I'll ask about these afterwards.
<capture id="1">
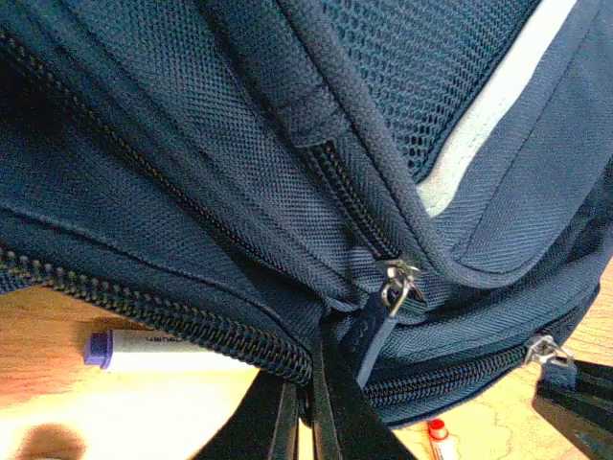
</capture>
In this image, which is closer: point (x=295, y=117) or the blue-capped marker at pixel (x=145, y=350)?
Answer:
point (x=295, y=117)
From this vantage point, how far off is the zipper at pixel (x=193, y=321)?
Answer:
7.9 cm
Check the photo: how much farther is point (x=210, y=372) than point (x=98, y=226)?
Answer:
6.7 cm
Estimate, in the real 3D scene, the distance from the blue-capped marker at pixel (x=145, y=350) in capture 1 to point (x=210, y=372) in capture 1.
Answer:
3.0 cm
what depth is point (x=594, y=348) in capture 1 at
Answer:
35.0 cm
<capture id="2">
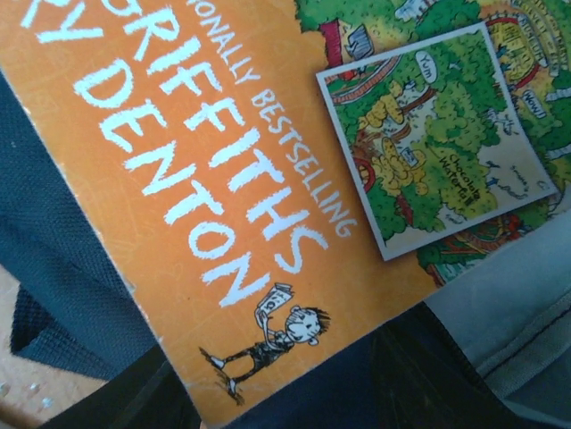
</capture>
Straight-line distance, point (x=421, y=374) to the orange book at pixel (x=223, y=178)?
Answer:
5.0 cm
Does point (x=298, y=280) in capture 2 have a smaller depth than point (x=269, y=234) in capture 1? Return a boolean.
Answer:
true
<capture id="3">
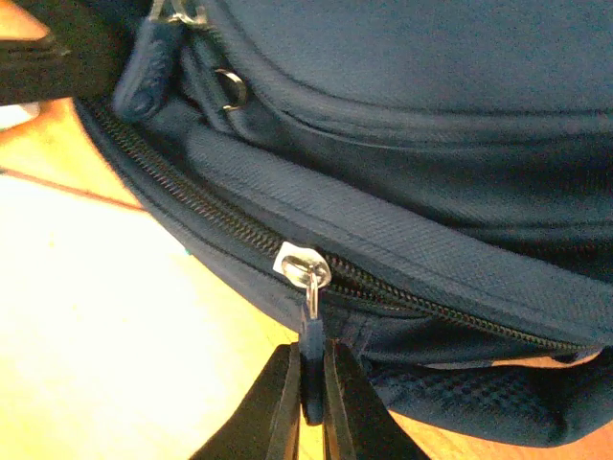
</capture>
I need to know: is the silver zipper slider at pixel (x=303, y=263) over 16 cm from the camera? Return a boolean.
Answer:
false
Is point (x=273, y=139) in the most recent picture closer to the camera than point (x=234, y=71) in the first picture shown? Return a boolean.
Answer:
false
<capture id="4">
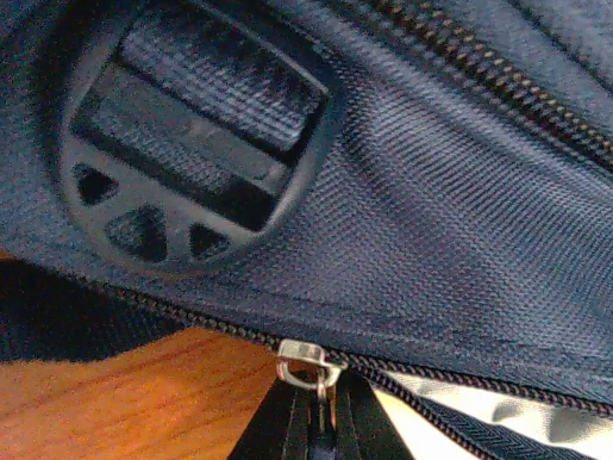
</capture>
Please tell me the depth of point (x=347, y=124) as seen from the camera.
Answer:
6.2 cm
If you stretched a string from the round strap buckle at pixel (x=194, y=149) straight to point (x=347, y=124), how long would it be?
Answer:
2.0 cm
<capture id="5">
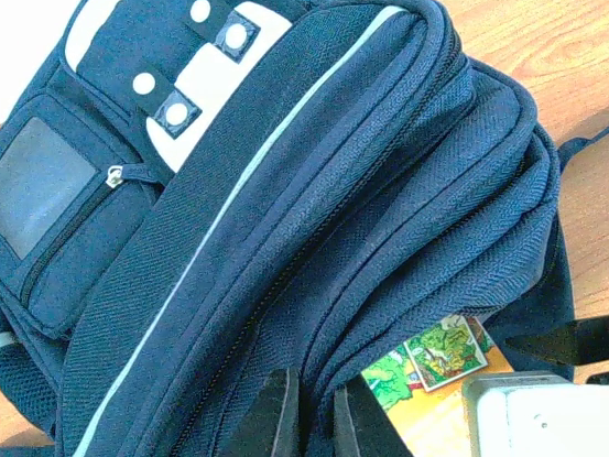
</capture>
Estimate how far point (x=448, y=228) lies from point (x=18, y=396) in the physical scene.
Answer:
34.6 cm
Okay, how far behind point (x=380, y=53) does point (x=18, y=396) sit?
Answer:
19.6 cm
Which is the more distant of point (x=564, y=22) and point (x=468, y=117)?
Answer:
point (x=564, y=22)
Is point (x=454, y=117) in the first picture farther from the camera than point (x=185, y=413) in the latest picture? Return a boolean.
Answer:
false
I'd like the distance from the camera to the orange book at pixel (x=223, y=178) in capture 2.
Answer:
6.5 cm
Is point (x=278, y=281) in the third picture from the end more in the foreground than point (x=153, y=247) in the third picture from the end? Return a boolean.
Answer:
true
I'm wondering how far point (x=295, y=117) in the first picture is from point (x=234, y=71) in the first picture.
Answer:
1.5 cm
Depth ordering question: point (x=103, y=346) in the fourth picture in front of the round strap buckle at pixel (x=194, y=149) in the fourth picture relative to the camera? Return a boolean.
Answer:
false
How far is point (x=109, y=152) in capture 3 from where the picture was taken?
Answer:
9.8 cm
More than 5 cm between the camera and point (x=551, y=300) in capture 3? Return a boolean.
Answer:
true
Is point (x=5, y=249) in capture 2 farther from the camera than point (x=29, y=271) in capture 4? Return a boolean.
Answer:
true
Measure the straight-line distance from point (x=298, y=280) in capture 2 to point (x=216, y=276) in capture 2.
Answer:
1.5 cm
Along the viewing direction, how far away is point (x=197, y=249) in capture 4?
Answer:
6.1 cm
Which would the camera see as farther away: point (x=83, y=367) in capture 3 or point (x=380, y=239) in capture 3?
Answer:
point (x=83, y=367) in capture 3
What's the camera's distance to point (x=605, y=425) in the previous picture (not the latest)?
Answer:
9.7 cm
